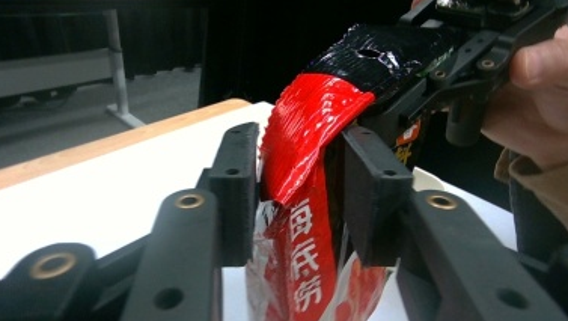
(1) Is the camera closer to point [451, 42] than to point [164, 38]? (Y/N)
Solution: Y
(2) Determine whether point [112, 314] is located at a distance greater than 1.1 inches from the camera. (Y/N)
Solution: Y
(3) depth of point [94, 36]
Measure in inches.
Solution: Approximately 77 inches
